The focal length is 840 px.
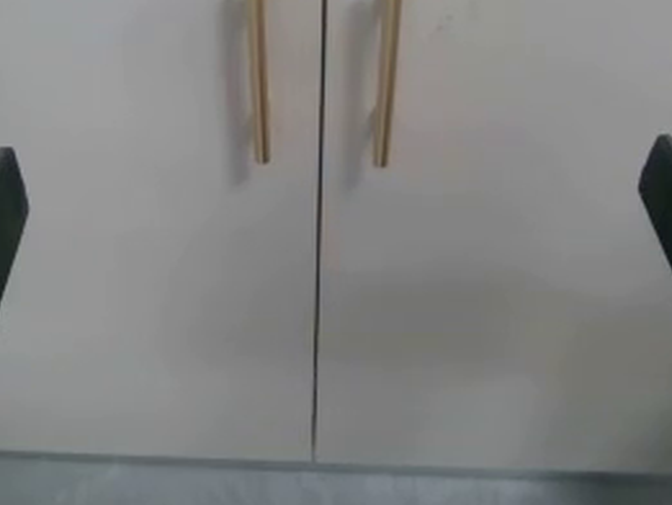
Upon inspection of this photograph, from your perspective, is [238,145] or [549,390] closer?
[238,145]

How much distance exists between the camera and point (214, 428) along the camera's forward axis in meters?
0.846

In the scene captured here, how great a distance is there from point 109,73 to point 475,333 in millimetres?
378

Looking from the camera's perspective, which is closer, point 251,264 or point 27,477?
point 251,264

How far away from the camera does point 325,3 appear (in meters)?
0.488

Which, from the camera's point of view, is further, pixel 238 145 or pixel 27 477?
pixel 27 477

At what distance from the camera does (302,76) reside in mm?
526

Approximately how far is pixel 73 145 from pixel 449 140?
0.257m

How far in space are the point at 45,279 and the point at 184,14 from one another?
287 millimetres

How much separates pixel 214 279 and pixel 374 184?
0.163m

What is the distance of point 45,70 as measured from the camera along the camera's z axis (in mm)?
521

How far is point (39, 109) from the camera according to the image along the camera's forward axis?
54.4 cm

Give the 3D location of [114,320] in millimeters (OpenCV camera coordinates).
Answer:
(-192, 58, 716)

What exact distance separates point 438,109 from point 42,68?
256mm

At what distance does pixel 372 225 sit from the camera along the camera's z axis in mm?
629

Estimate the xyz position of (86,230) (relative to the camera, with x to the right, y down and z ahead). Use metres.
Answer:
(-0.192, -0.017, 0.633)

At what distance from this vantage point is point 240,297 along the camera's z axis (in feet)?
2.272

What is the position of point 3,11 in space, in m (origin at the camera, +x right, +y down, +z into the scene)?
(-0.201, -0.146, 0.488)

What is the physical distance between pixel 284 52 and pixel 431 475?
0.635 meters

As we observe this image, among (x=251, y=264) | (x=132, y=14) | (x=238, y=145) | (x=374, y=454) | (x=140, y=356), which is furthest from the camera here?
(x=374, y=454)

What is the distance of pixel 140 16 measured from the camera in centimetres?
49.2

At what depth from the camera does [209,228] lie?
24.84 inches

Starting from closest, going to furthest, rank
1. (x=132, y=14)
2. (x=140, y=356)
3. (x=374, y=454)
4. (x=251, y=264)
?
(x=132, y=14)
(x=251, y=264)
(x=140, y=356)
(x=374, y=454)
